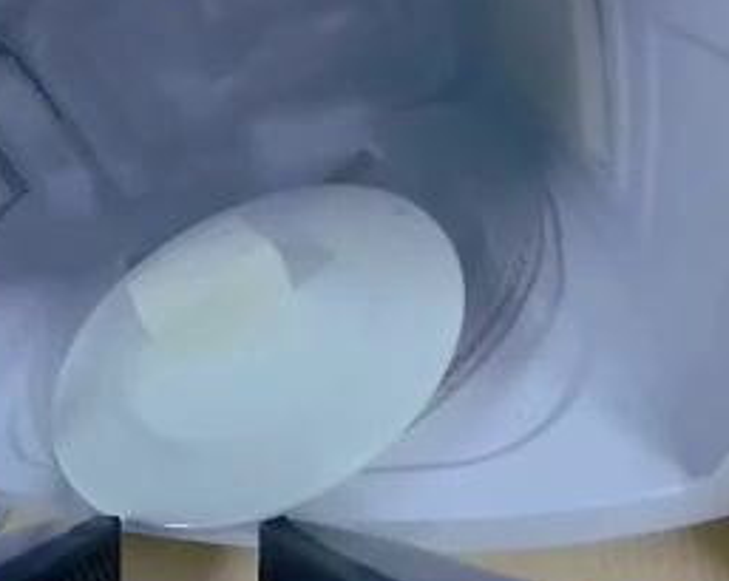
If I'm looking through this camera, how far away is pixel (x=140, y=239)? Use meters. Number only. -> 0.246
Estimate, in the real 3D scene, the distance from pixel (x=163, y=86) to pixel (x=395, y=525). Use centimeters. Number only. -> 30.0
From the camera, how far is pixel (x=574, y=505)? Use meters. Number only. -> 0.102
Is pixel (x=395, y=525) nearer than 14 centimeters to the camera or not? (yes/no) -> Yes.
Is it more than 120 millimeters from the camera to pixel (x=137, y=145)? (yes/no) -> Yes.
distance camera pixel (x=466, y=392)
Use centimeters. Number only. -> 12.5
